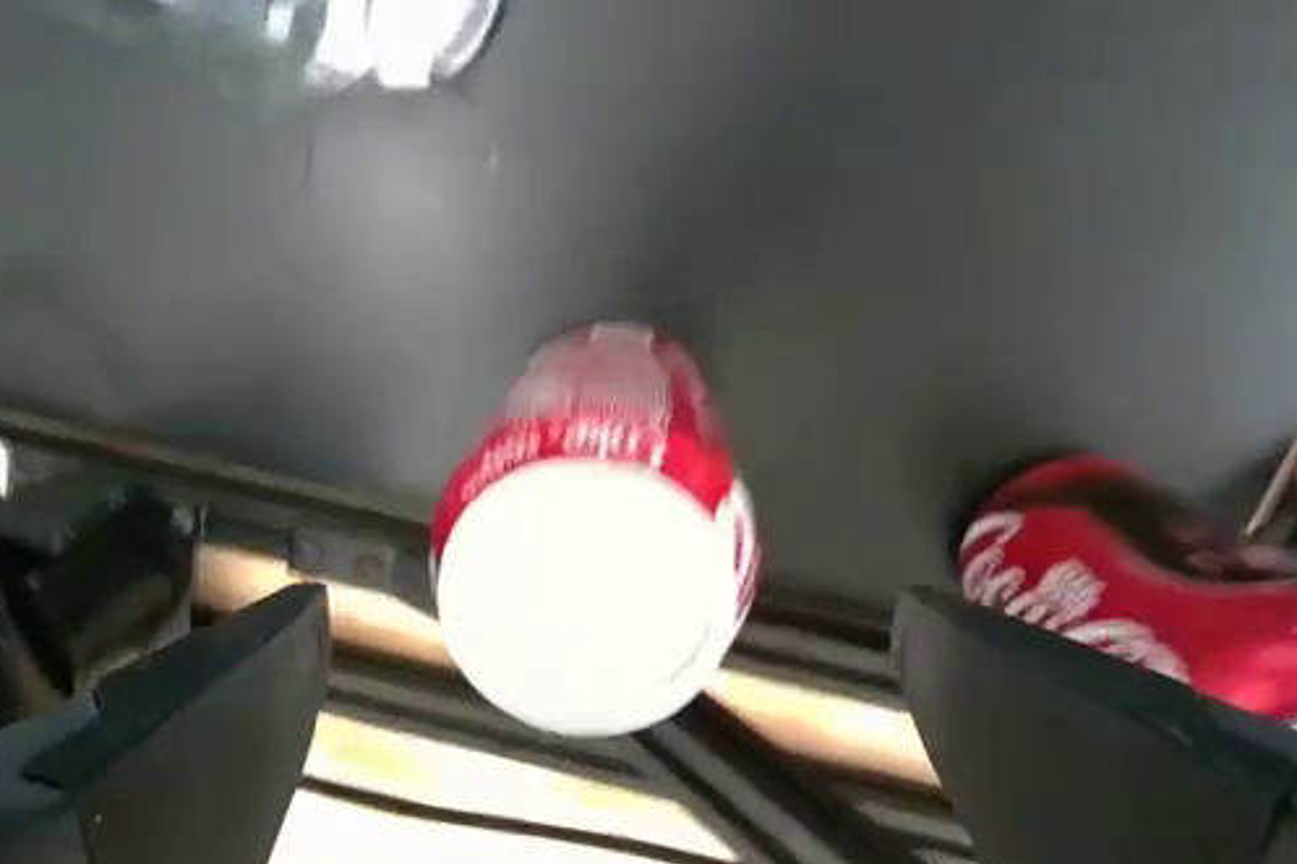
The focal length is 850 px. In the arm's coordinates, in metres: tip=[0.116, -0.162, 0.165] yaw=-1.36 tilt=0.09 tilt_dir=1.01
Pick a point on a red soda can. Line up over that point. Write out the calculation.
Red soda can: at (591, 520)
Spot straight below the gripper: (607, 520)
Error right in the picture ≈ -0.002 m
Error up in the picture ≈ 0.000 m
Picture right, in the arm's axes = (cos(yaw), sin(yaw)) = (cos(-1.36), sin(-1.36)) = (0.209, -0.978)
Picture up, in the arm's axes = (-sin(yaw), cos(yaw)) = (0.978, 0.209)
Move = error right · picture right + error up · picture up = -0.002 · (0.209, -0.978) + 0.000 · (0.978, 0.209) = (0.000, 0.002) m
New position = tip + move = (0.116, -0.162) + (0.000, 0.002) = (0.116, -0.160) m
Distance to move = √(0.000² + 0.002²) = 0.002 m
Lined up already (within 0.02 m)? 0.002 < 0.02, so yes
